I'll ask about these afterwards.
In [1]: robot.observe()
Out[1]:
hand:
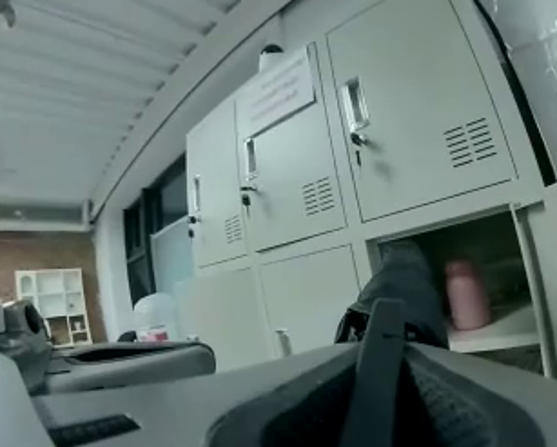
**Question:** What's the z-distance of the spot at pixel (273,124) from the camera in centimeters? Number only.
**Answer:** 61.1

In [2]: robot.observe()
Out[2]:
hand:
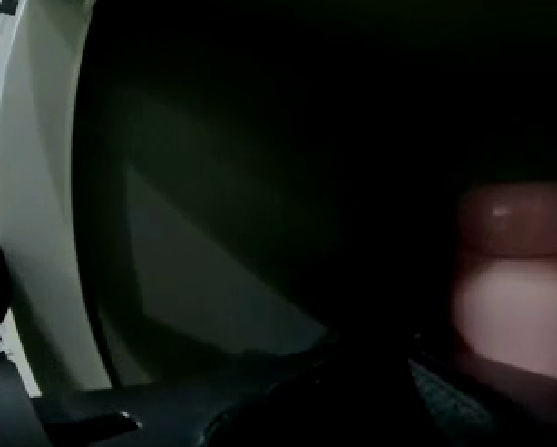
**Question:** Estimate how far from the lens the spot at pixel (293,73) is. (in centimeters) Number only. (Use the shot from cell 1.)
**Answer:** 57.6

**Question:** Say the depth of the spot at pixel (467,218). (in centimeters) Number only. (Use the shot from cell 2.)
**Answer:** 9.1

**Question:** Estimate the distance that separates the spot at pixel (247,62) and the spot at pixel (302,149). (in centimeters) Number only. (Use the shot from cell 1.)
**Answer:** 135.2

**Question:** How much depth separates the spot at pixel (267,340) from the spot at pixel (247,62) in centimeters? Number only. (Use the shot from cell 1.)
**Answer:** 94.7

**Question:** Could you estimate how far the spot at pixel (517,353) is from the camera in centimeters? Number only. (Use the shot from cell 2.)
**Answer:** 8.0

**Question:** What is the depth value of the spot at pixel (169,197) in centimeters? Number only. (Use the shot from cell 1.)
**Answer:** 315.8

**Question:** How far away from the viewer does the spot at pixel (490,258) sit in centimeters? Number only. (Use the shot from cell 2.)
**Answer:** 8.8

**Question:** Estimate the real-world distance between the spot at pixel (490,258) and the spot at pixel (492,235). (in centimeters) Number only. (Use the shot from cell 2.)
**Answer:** 1.1

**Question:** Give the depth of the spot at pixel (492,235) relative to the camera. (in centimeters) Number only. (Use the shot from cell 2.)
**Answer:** 8.5

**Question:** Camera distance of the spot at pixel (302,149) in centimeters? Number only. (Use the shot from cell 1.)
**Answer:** 54.8

